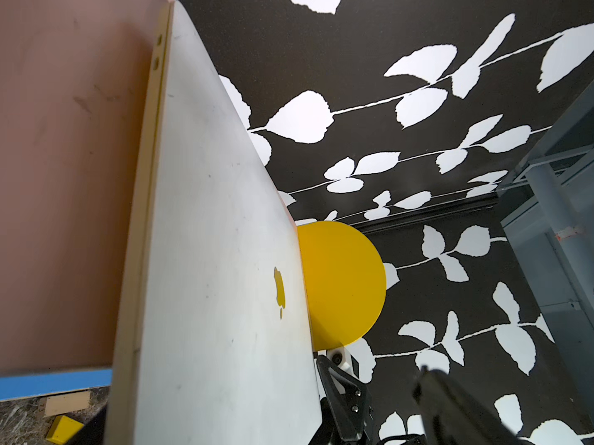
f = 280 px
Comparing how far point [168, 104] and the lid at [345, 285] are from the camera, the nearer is point [168, 104].
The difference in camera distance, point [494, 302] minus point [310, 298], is 25.9 cm.
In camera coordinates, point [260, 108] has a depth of 39.6 cm.
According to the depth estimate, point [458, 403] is 7.5 cm from the camera.
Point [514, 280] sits 73.2 cm from the camera.
